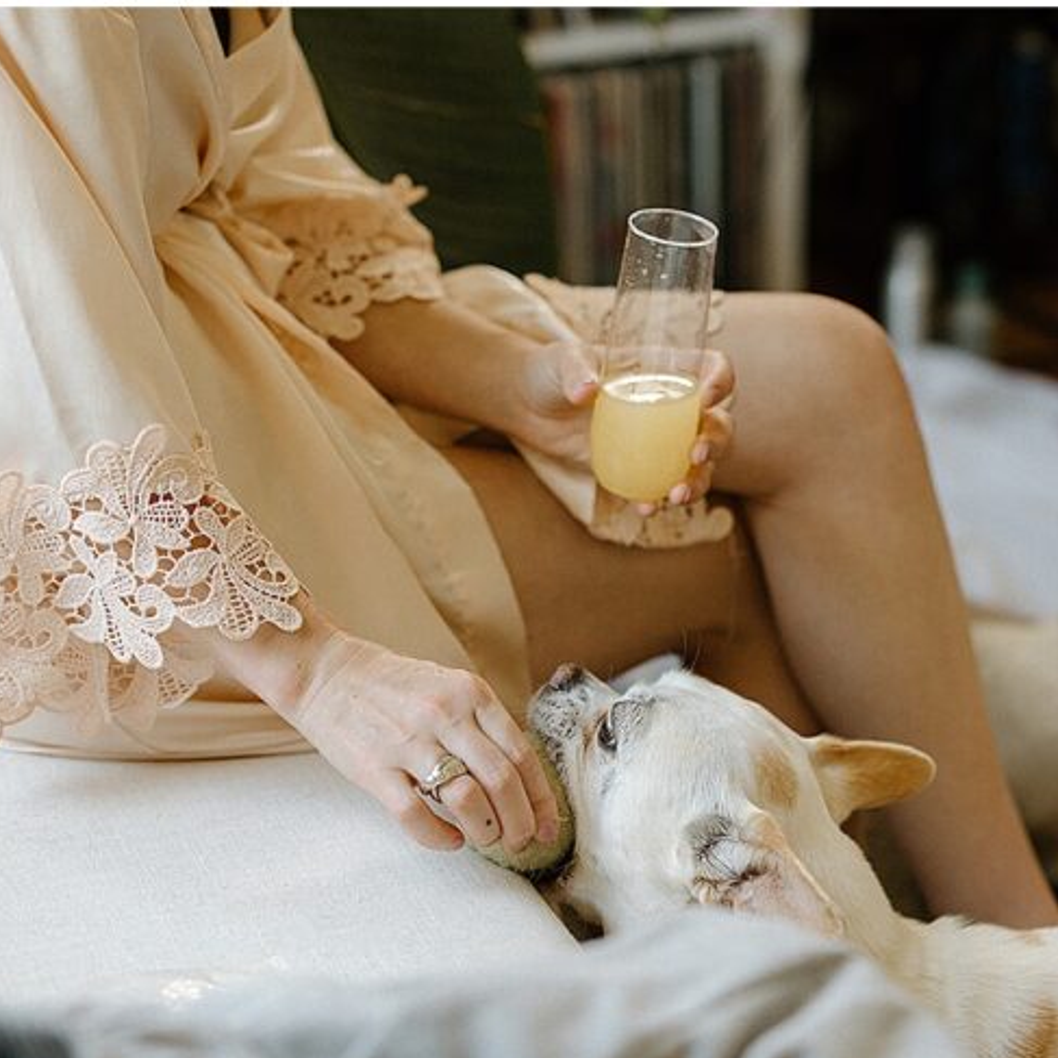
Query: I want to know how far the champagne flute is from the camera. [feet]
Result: About 4.8 ft.
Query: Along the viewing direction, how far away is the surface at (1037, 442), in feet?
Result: About 8.0 ft.
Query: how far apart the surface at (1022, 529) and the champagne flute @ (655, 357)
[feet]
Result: About 2.8 ft.
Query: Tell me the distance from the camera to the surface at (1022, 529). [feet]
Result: About 7.5 ft.
